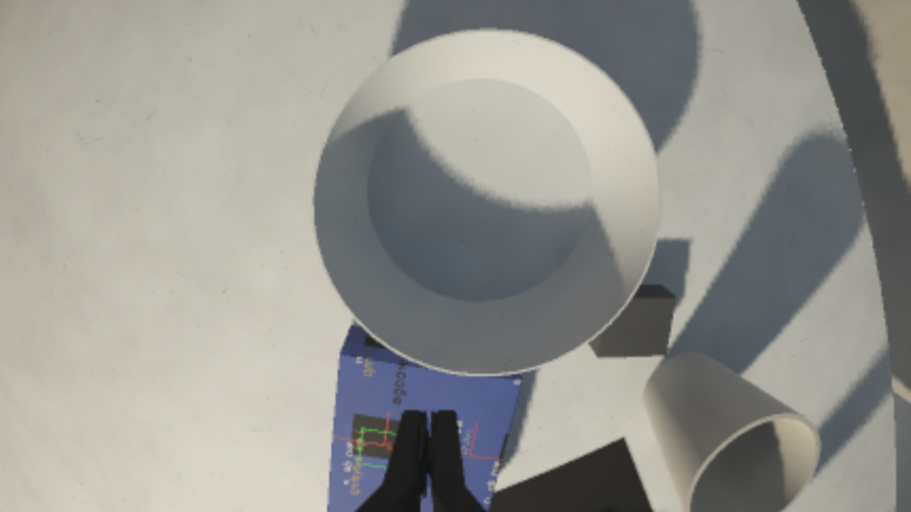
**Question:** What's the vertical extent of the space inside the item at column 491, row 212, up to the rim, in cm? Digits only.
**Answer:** 5.4

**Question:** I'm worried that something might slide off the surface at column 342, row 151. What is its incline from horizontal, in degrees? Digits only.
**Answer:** 74

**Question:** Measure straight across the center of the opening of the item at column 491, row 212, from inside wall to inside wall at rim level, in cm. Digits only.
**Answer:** 15.1

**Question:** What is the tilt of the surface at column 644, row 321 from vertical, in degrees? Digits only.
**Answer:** 90

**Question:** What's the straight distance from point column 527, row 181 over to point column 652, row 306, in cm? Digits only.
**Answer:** 9.7

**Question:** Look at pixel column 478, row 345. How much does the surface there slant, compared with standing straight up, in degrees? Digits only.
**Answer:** 16

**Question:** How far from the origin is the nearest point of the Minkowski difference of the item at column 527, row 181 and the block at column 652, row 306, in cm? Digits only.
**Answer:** 1.7

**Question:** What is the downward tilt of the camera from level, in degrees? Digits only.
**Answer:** 75

